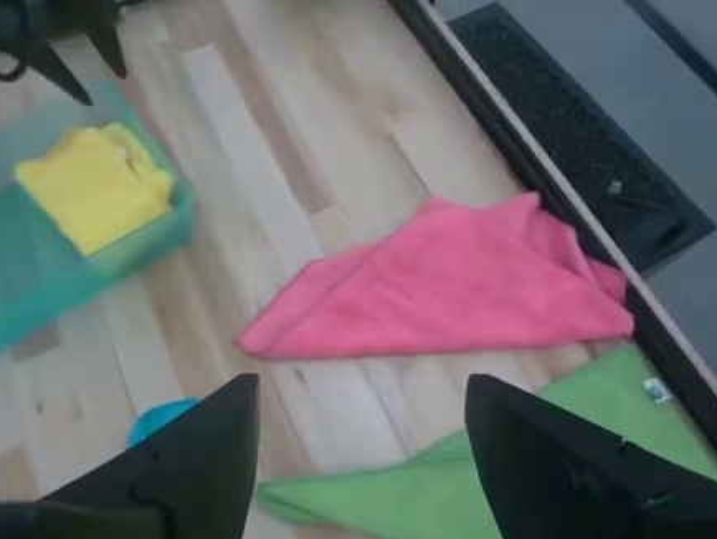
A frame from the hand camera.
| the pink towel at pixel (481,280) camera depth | 51.3 centimeters. |
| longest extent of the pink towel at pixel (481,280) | 29.9 centimeters. |
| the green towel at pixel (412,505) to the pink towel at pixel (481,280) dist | 21.7 centimeters. |
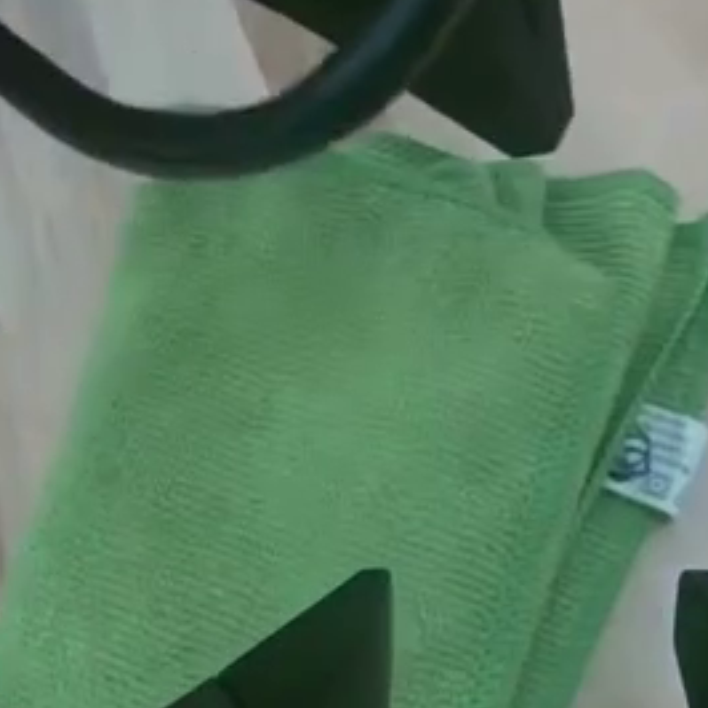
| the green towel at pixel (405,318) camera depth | 17.0 centimeters. |
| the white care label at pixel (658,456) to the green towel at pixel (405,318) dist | 6.0 centimeters. |
